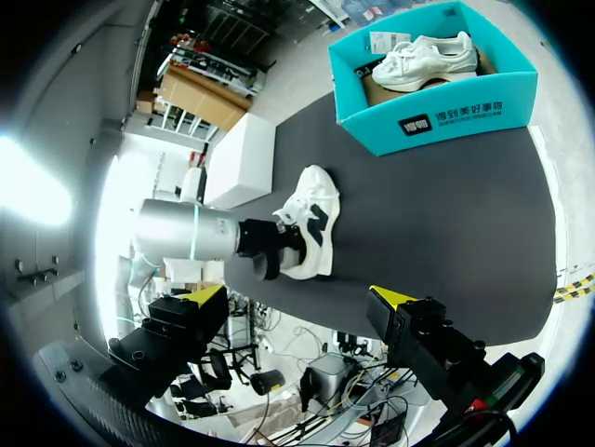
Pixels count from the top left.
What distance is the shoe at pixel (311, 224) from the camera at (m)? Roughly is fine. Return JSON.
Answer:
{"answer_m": 0.45}
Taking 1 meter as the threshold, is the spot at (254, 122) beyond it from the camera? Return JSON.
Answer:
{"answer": false}
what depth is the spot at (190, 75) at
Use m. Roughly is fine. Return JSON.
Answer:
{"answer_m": 2.18}
